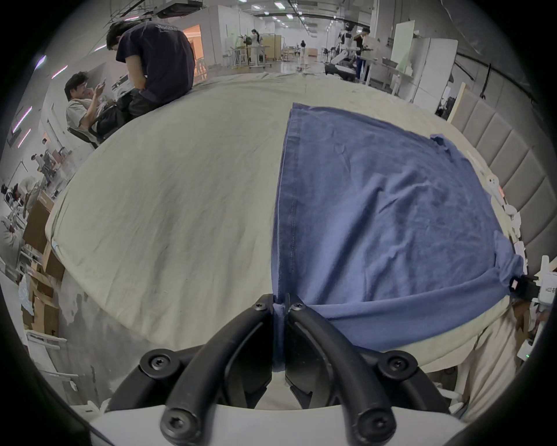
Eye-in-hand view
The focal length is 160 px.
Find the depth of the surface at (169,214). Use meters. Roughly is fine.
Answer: approx. 0.17m
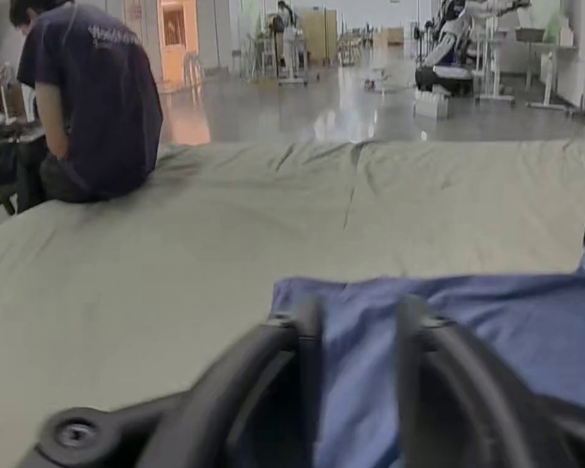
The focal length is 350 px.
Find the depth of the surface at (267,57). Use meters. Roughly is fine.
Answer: approx. 6.18m
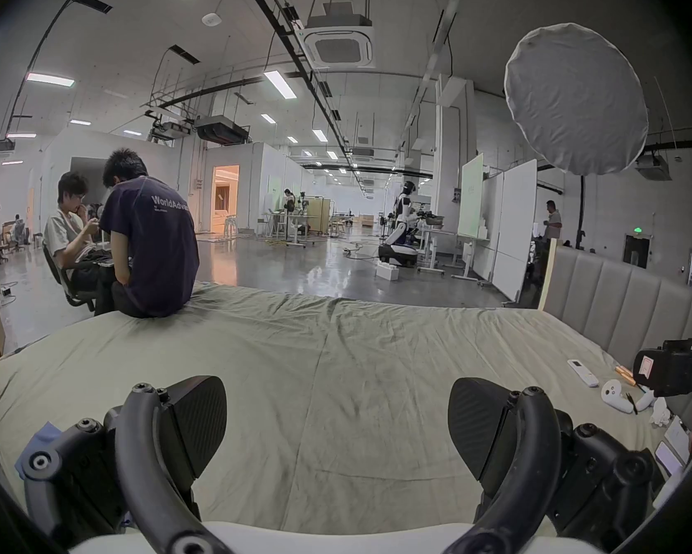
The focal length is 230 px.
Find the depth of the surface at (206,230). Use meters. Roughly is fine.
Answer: approx. 6.62m
